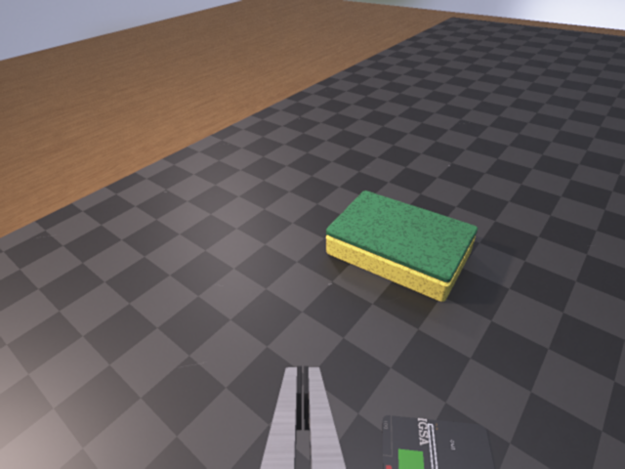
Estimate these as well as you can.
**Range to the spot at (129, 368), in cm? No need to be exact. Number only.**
24

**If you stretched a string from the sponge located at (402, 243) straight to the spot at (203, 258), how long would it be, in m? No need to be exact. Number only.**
0.16

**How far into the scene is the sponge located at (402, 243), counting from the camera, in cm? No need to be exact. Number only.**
28

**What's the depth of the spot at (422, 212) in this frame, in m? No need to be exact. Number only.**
0.31

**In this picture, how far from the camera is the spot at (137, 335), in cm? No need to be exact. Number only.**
26

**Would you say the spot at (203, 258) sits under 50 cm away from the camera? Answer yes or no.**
yes

